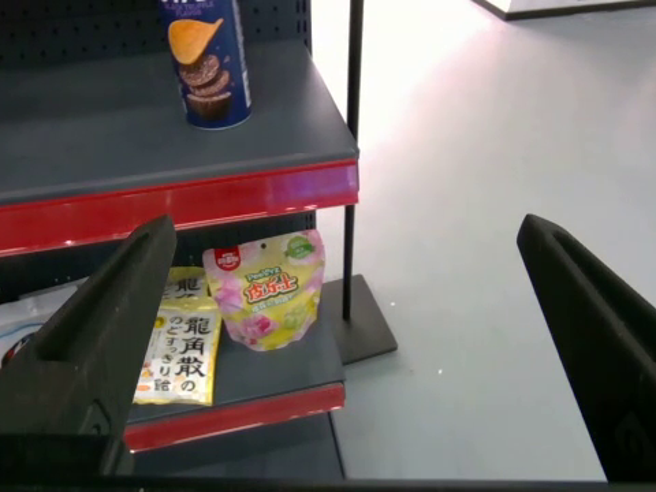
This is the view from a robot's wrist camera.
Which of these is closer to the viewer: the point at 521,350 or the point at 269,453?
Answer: point at 269,453
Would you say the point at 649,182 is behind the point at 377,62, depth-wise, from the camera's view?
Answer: No.
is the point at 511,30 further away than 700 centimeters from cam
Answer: No.
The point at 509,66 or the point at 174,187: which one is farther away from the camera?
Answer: point at 509,66
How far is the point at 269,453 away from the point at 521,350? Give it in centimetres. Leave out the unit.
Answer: 85
